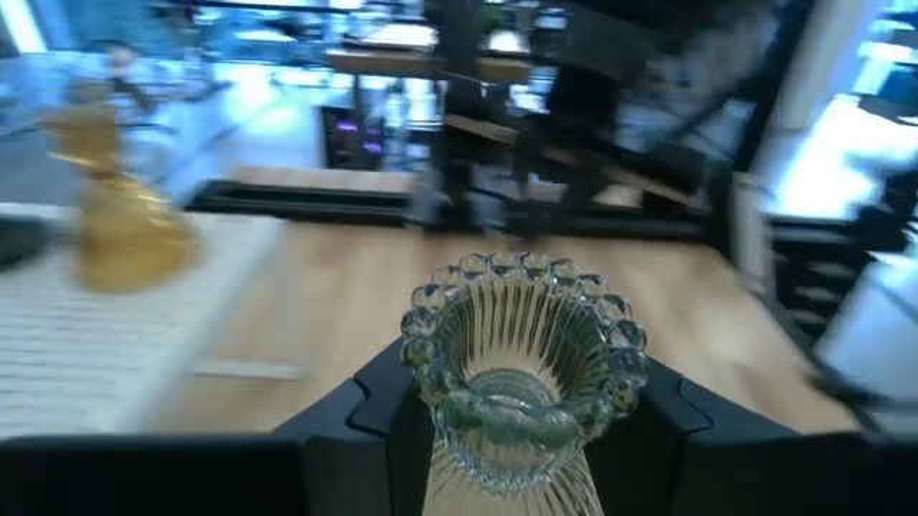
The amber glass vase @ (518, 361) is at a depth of ten centimetres.
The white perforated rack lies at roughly twenty-two centimetres from the camera.
